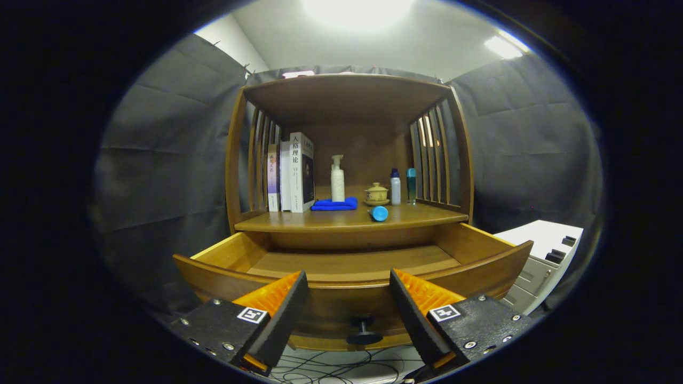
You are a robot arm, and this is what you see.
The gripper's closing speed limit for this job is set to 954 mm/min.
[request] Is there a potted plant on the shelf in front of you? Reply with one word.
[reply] No
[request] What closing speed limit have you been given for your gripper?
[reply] My gripper's closing speed limit is 954 mm/min.
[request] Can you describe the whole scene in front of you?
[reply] A brown wooden cabinet with slatted sides stands in front of dark, creased fabric, with bright lights on the ceiling above. Its shelf holds upright books, a pump bottle, a blue cloth, a lidded bowl and a few other containers. A drawer below the shelf is pulled out, and two gripper jaws reach in from the bottom of the view.
[request] For this image, determine the depth of the wooden drawer @ (480,250).
[reply] 24.3 centimetres
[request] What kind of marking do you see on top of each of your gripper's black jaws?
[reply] Each one has a square black-and-white marker on it.
[request] Compared with the small lidded tea bowl @ (376,194), is the countertop @ (427,216) farther from the camera? Return a boolean.
[reply] false
